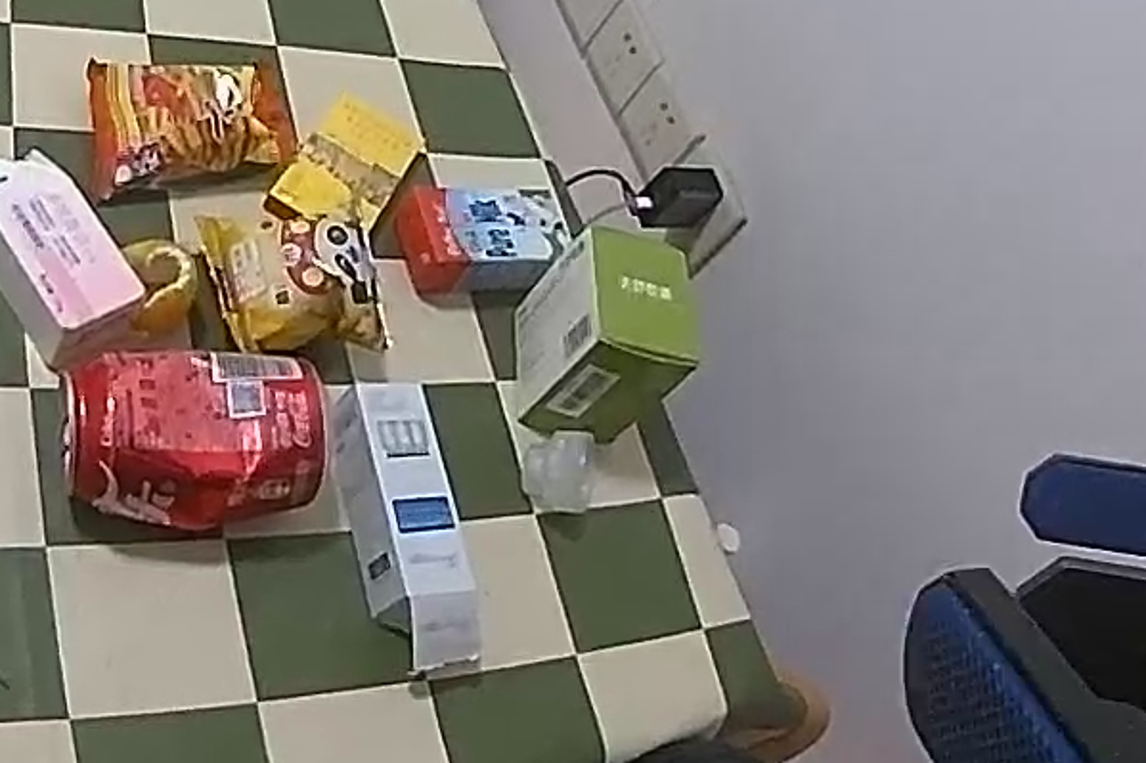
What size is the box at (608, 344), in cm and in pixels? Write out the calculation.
Physical span ~ 11.4 cm
Edge pixels: (608, 224), (608, 440)
Span in the image = 440 - 224 = 216 px
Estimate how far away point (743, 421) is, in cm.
104.3
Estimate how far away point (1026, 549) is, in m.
0.790
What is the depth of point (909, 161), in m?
0.883
